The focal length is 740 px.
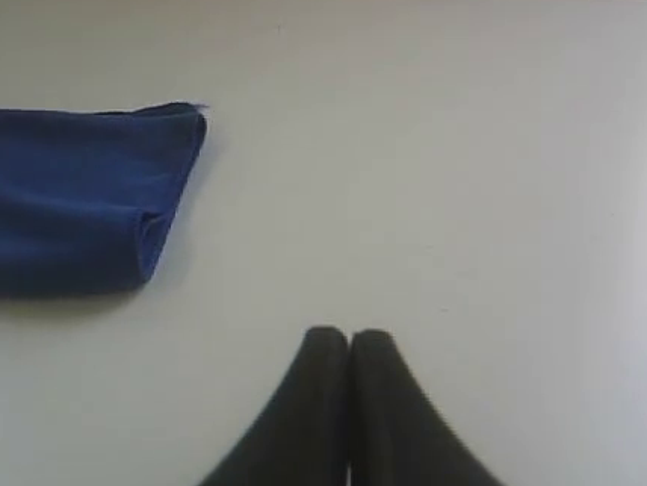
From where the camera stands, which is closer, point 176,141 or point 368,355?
point 368,355

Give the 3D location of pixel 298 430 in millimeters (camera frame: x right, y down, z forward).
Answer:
(-3, 21, 86)

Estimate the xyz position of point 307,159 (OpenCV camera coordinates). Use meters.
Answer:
(-0.010, -0.052, 0.467)

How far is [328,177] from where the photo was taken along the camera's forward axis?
0.450 m

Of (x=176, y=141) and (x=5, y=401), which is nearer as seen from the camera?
(x=5, y=401)

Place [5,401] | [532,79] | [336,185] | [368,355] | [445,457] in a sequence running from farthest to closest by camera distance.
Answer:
[532,79], [336,185], [5,401], [368,355], [445,457]

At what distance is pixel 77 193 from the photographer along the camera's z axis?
0.428m

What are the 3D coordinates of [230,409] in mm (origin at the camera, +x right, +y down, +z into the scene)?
(-38, 68, 316)

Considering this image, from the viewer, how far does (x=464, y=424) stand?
0.309 meters

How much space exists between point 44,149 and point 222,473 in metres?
0.429

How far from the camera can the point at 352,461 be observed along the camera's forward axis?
0.098 m

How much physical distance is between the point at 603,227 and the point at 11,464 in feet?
1.017

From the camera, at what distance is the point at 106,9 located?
66.7 centimetres

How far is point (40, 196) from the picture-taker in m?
0.418

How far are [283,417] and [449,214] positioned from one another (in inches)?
13.46

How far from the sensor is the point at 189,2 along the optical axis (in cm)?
68.2

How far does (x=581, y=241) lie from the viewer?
40.0cm

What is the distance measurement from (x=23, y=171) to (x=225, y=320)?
0.583 ft

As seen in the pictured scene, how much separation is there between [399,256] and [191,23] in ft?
1.167

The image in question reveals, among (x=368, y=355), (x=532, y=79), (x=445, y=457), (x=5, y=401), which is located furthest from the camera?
(x=532, y=79)

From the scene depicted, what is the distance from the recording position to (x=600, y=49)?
59.2 centimetres

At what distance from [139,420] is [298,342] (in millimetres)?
75
